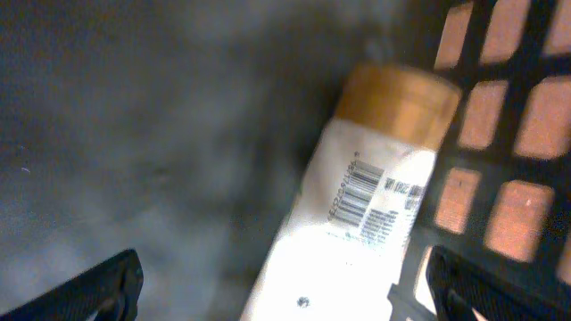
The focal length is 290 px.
How far is the fingertip position from the tan cap at (x=399, y=101)?
Answer:
8.0 cm
